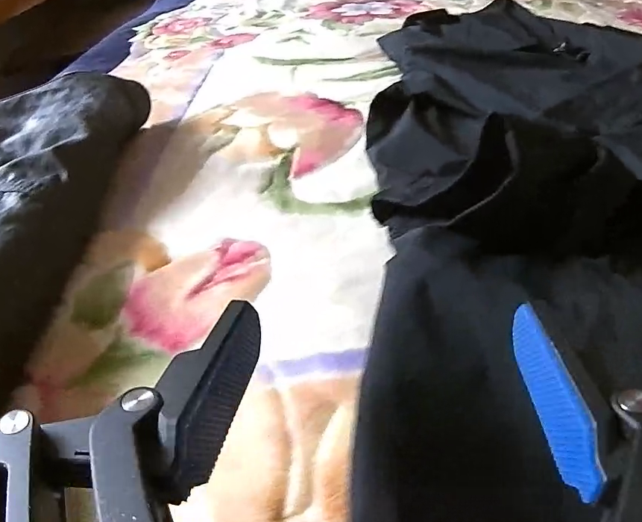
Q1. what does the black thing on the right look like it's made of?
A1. some kind of thin fabric

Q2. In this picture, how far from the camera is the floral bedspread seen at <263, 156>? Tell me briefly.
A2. It's about 32.7 cm away.

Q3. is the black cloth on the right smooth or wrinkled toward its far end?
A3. wrinkled and bunched up

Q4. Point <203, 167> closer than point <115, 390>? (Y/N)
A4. N

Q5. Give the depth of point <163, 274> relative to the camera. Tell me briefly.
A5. That's 24.0 cm.

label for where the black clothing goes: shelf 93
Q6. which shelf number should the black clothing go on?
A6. it should go on shelf 93.

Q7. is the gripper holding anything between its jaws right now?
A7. no, the jaws are wide open with nothing gripped between them.

